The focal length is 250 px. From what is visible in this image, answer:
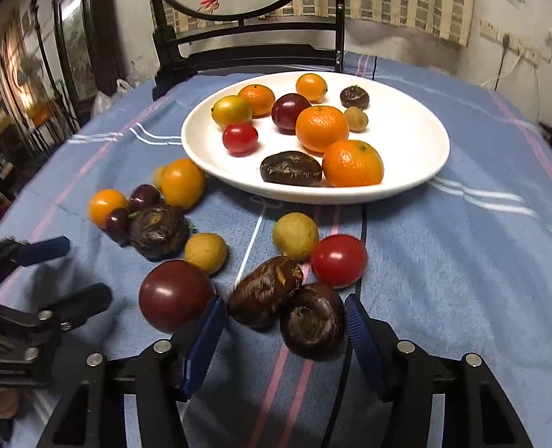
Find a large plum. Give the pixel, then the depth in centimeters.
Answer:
(174, 294), 10.5 centimeters

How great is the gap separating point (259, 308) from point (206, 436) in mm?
76

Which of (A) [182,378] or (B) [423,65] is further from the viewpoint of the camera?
(B) [423,65]

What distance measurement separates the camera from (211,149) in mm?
214

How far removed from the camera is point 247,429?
0.288ft

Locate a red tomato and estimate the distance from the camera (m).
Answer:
(338, 260), 0.121 m

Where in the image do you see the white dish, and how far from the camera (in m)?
[416, 141], 0.203 m

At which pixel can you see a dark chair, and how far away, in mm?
(244, 53), 367 mm

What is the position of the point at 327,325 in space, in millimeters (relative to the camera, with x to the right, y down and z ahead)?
(23, 45, 101)

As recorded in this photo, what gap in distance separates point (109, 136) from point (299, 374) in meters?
0.40

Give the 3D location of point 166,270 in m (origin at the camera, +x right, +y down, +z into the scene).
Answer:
(-0.055, 0.023, 0.113)

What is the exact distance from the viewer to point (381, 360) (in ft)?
0.21

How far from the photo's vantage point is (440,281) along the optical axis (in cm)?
12.4

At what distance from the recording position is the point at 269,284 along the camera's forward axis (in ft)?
0.35

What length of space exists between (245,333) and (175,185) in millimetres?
115

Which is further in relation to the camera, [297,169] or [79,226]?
[79,226]

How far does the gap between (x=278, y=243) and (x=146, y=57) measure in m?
1.60

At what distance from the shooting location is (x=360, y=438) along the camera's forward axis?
79 millimetres

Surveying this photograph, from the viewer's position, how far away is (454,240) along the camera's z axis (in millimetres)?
143

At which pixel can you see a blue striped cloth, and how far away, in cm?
(464, 252), 13.5 cm

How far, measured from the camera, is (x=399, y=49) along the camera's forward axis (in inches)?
28.84

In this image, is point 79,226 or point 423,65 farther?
point 423,65
